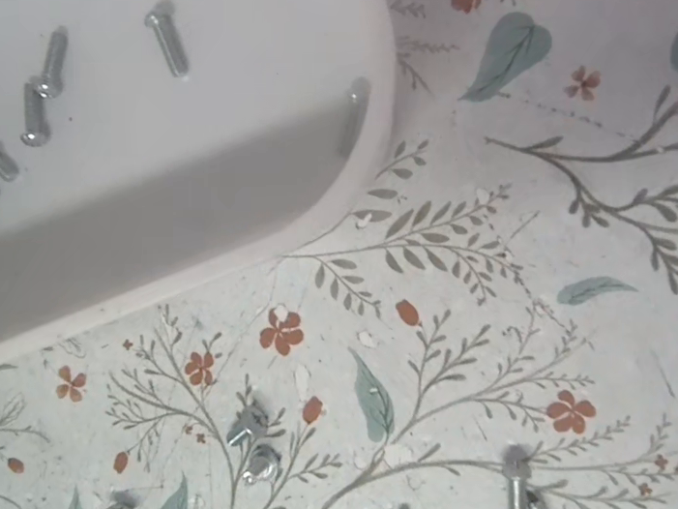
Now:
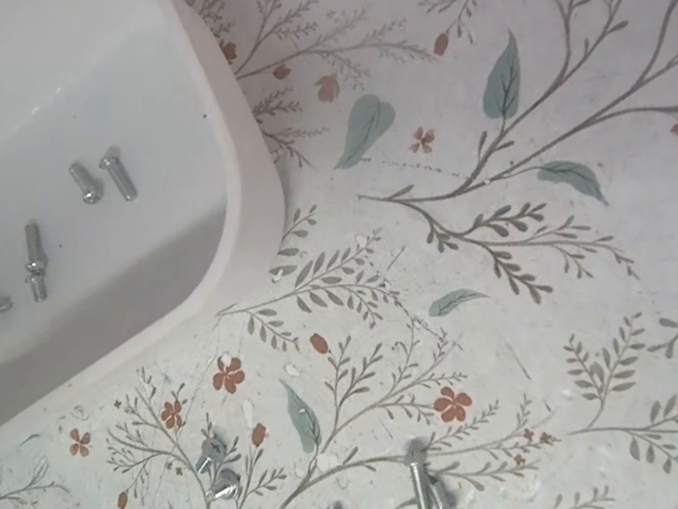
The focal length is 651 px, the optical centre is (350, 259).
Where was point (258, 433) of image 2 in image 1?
[312, 407]
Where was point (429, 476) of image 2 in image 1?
[529, 492]
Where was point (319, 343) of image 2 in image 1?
[408, 311]
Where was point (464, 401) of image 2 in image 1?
[586, 410]
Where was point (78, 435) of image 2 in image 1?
[70, 375]
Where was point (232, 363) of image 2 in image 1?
[288, 318]
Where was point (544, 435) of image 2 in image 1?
out of view
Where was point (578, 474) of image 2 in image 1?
out of view
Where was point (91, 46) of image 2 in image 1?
out of view
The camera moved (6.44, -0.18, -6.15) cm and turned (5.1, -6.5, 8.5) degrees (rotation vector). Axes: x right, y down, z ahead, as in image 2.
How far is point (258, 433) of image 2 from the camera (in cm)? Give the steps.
In image 1: (312, 407)
Lens distortion: small, but non-square pixels can throw off triangulation
Estimated depth ≈ 29.8 cm
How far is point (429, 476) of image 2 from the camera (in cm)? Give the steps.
In image 1: (529, 492)
Lens distortion: small, but non-square pixels can throw off triangulation
Estimated depth ≈ 26.9 cm
